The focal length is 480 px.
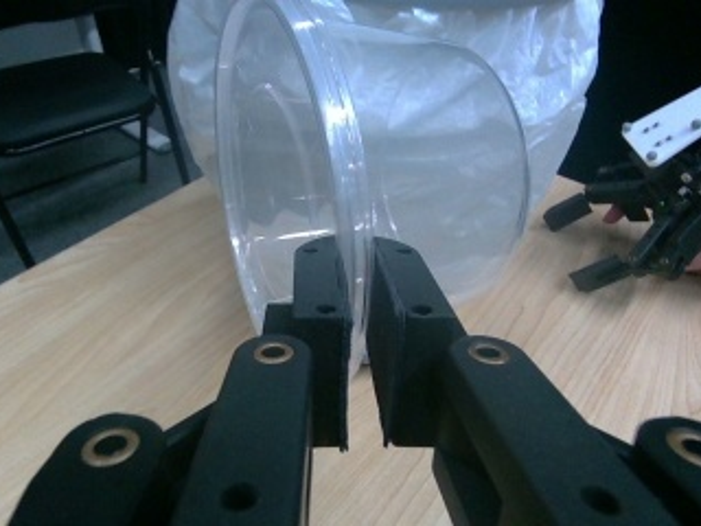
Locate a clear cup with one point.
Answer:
(371, 176)

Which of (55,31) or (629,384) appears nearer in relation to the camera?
(629,384)

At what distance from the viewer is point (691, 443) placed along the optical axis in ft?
0.198

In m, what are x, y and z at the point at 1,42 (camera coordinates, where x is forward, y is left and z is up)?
(1.372, 1.081, 0.683)

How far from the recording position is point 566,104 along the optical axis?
0.725ft

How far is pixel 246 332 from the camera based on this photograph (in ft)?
1.196

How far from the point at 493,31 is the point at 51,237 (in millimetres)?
1424

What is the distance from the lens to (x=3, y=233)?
1301mm

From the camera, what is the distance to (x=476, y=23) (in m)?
0.199

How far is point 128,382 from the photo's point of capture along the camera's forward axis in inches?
12.68

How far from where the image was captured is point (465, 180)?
18.9cm

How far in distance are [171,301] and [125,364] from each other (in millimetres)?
66

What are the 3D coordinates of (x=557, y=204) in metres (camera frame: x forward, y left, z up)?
(0.478, -0.199, 0.056)

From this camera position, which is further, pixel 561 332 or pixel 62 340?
pixel 561 332

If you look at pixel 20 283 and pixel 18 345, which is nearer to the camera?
pixel 18 345

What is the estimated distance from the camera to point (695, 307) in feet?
1.396

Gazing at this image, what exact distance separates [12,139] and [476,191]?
101.9 centimetres

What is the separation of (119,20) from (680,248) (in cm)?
222.8
